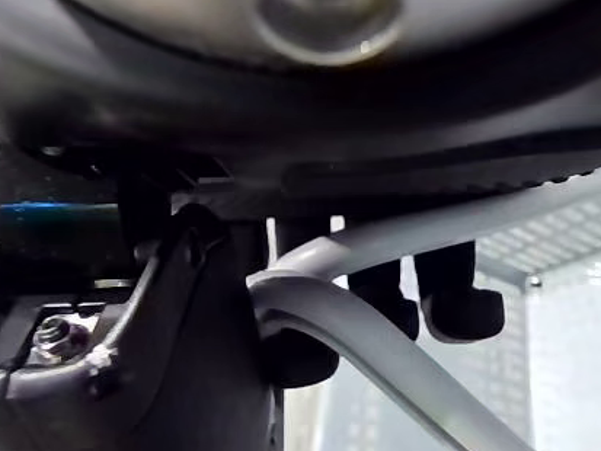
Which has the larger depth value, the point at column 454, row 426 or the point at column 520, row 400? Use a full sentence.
Depth comparison of the point at column 454, row 426 and the point at column 520, row 400: the farther is the point at column 520, row 400.
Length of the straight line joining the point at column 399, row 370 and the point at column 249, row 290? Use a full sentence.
The segment joining the point at column 399, row 370 and the point at column 249, row 290 has a length of 33mm.
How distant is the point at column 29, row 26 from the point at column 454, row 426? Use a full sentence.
The distance of the point at column 454, row 426 from the point at column 29, row 26 is about 90mm.
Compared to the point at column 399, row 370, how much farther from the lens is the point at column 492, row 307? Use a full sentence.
Relative to the point at column 399, row 370, the point at column 492, row 307 is further back by 44mm.
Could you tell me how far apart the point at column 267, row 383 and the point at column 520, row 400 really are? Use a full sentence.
Measured in 3D, the distance from the point at column 267, row 383 to the point at column 520, row 400 is 313mm.
